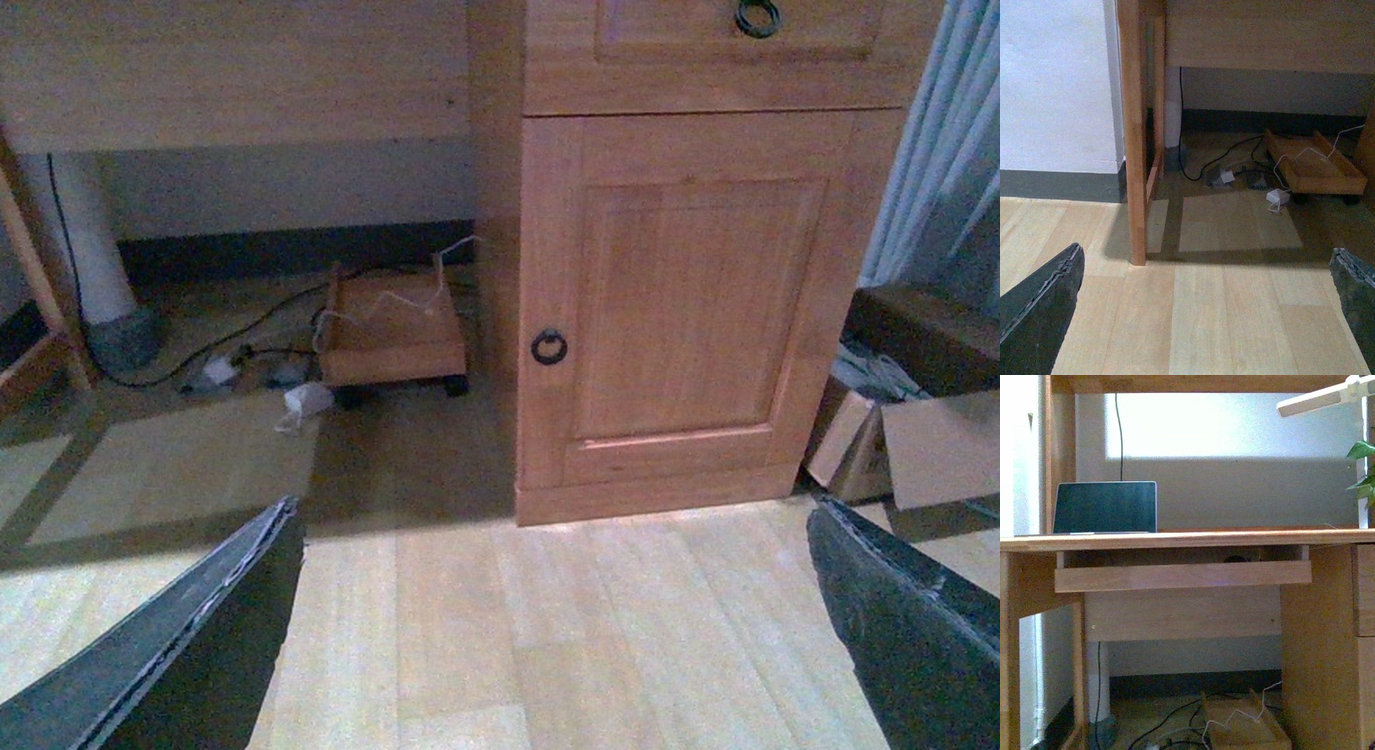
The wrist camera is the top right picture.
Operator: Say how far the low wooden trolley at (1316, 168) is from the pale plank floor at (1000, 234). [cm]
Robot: 110 centimeters
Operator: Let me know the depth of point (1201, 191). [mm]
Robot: 1093 millimeters
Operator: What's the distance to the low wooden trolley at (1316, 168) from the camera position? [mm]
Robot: 1202 millimeters
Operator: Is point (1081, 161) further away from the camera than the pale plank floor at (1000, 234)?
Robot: Yes
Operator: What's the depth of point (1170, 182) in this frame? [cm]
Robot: 113 centimeters
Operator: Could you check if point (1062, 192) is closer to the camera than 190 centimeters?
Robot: Yes
